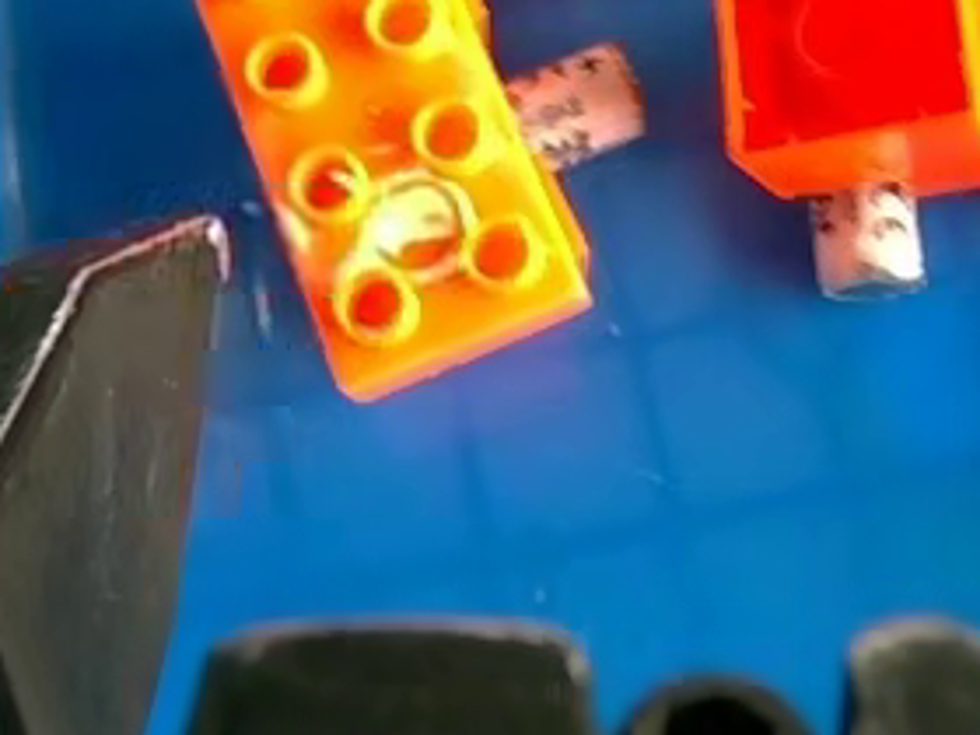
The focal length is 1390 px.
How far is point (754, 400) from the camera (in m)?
0.178
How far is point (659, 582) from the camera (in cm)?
16.9
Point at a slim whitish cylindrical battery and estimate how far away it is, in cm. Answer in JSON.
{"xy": [869, 222], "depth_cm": 17.7}
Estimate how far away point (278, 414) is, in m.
0.176
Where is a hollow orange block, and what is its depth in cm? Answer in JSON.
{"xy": [435, 239], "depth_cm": 15.8}
